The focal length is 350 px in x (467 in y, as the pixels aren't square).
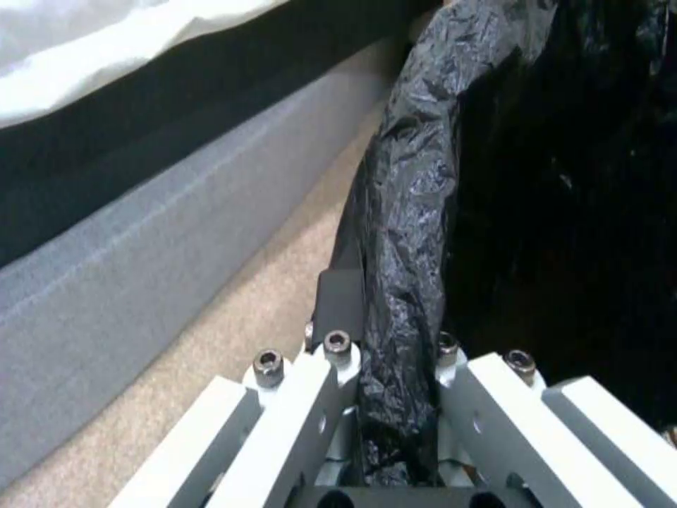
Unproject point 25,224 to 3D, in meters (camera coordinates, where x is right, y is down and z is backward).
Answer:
(-0.302, -0.023, -0.328)

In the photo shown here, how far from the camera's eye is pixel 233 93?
44.4 cm

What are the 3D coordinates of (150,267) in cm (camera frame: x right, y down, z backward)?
(-23.7, 1.0, -42.7)

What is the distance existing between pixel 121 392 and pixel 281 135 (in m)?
0.36

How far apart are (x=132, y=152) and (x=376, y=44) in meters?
0.50

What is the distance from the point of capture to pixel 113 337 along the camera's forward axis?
0.42m

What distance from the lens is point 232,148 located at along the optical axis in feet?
1.56

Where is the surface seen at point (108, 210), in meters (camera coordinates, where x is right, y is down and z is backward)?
(-0.262, -0.039, -0.385)

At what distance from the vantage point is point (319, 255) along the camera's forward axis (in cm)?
62.2

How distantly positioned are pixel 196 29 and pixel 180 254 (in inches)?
8.71

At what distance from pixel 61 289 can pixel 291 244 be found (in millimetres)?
344

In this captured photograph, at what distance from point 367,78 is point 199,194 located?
1.446 feet

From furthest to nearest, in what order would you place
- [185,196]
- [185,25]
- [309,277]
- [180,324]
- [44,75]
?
[309,277]
[180,324]
[185,196]
[185,25]
[44,75]

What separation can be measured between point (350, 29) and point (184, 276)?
15.43 inches

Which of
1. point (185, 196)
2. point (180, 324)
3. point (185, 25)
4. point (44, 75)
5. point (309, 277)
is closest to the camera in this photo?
point (44, 75)

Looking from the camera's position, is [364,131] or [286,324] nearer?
[286,324]

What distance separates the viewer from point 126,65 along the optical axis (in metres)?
0.30

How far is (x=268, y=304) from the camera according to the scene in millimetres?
557

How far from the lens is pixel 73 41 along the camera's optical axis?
0.845 feet

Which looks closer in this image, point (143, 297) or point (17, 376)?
point (17, 376)

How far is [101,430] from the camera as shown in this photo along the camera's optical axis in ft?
1.44

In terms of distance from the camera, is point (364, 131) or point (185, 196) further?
point (364, 131)

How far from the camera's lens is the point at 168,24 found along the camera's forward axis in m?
0.30
